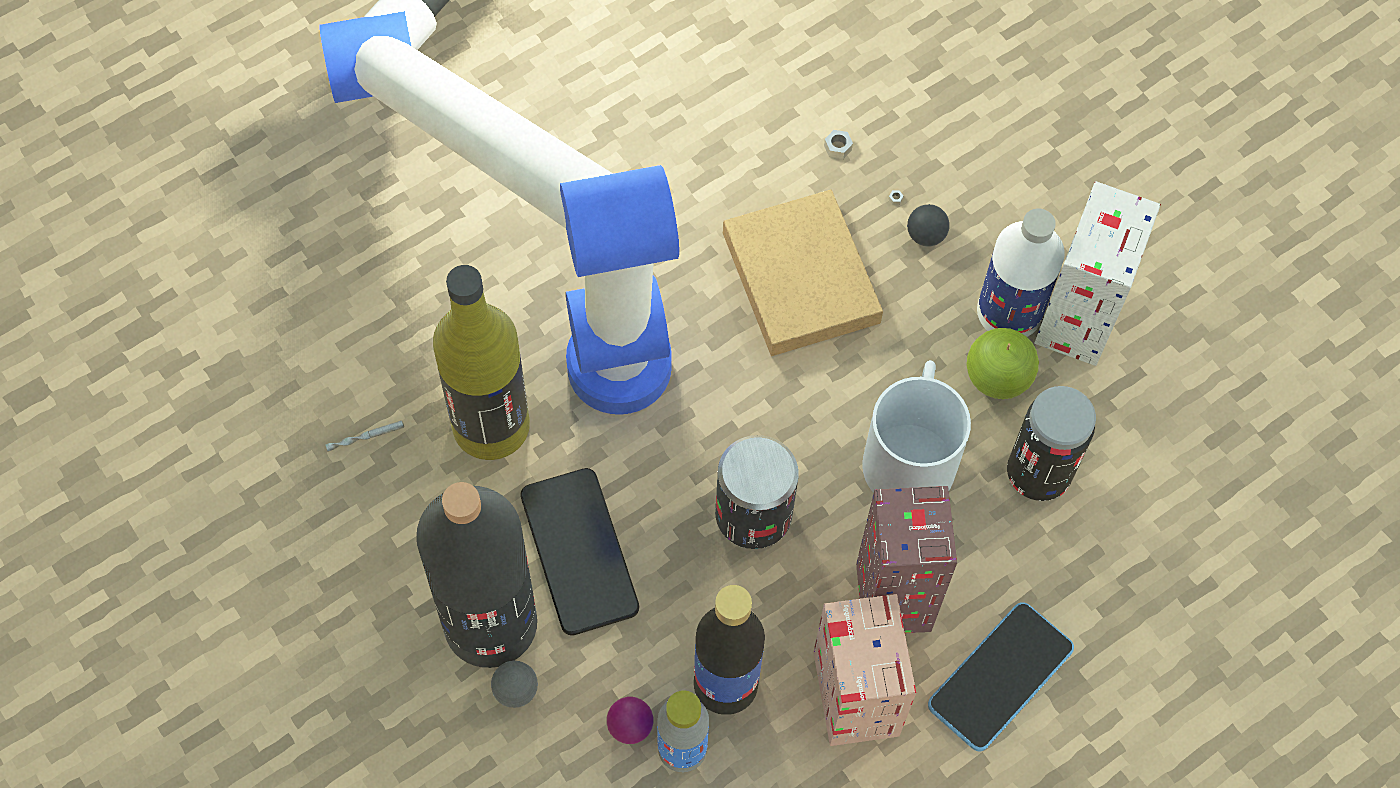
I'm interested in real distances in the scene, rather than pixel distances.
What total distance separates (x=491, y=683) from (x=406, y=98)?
1.805 ft

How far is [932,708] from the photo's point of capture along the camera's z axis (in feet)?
6.230

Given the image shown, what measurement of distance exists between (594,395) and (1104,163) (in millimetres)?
598

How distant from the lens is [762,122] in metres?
2.169

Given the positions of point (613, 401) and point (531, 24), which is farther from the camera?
point (531, 24)

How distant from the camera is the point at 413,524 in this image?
1.975 meters

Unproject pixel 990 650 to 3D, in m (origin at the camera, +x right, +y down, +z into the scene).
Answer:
(0.271, 0.239, 1.923)

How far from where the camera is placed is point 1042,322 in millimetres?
2022

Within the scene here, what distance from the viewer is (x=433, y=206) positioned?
6.957ft

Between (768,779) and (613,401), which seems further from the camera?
(613,401)

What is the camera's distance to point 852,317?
2043 millimetres

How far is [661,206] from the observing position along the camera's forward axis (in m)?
1.675

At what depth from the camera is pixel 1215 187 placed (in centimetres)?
214.5

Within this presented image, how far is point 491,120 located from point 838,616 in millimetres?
534

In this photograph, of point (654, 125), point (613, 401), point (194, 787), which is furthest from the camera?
point (654, 125)

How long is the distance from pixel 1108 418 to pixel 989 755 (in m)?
0.365

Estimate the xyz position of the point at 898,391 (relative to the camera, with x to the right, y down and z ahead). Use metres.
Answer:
(0.187, -0.002, 1.941)
